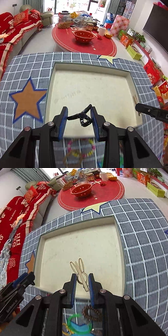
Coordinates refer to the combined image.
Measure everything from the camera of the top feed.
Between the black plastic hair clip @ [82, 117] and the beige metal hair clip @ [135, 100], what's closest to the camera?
The black plastic hair clip
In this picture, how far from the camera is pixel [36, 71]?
About 24.7 centimeters
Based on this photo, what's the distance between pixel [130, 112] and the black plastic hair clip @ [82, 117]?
About 20.3 centimeters
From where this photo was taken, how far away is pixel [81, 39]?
About 54.8 centimeters
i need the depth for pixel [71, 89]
About 23.2 centimeters
